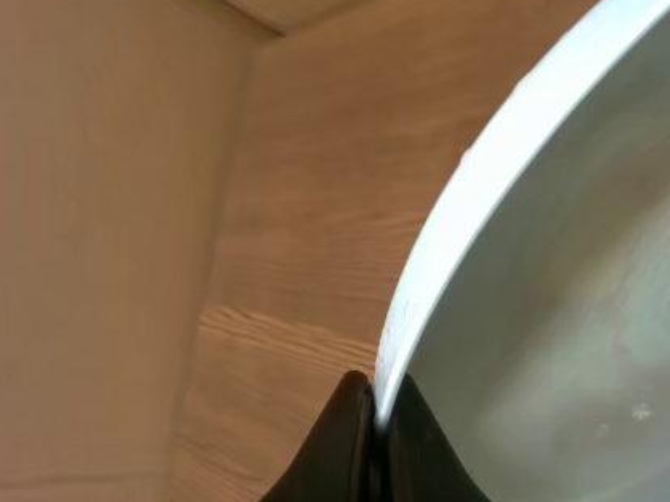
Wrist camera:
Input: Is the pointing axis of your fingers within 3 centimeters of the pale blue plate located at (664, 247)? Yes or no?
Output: No.
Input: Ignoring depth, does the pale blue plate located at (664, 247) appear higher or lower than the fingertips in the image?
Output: Higher.
